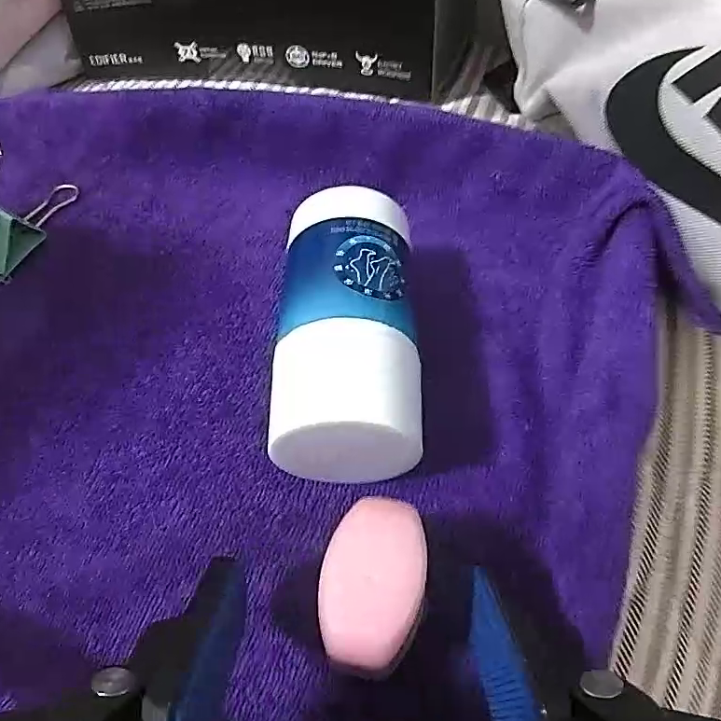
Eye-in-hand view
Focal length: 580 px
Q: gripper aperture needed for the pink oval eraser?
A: Approx. 0.8in
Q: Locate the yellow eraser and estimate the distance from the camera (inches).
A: Not found
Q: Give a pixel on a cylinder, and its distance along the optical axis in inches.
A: column 346, row 339, 5.0in
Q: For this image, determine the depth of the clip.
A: Approx. 7.2in
